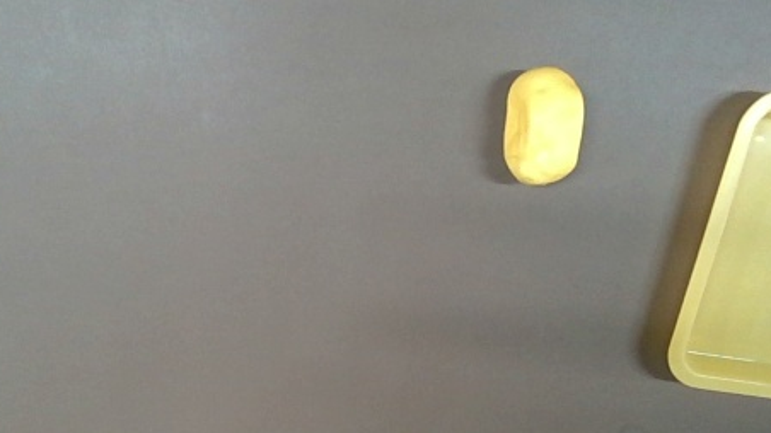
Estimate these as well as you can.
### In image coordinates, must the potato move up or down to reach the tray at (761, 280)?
down

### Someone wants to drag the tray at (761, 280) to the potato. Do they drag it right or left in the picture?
left

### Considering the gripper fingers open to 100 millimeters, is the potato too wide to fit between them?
no

